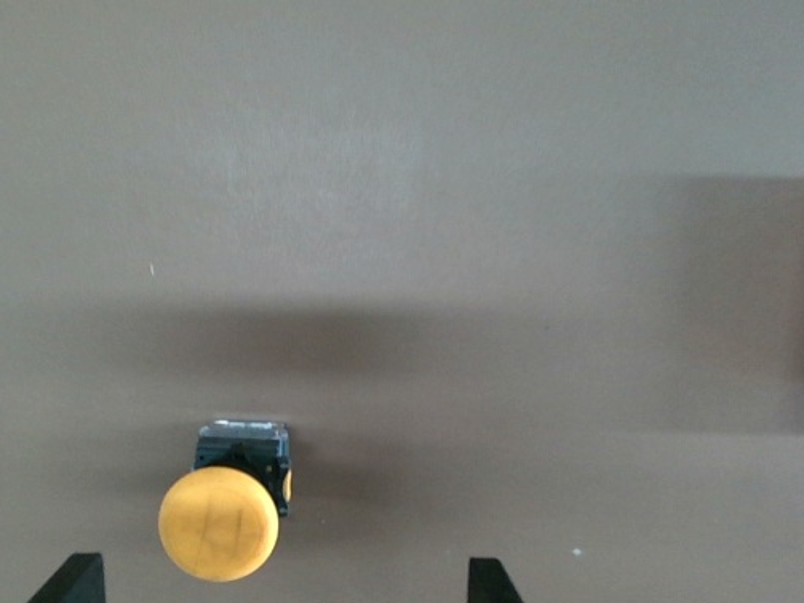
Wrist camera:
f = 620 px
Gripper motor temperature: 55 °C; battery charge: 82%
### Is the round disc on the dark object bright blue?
No, the round disc is yellow-orange.

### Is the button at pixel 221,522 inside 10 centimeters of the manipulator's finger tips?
yes

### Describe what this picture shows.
A small dark object with a round yellow-orange disc on it sits on a plain grey-brown surface, with soft shadows around it and two dark gripper tips at the bottom edge.

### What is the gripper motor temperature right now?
55 °C

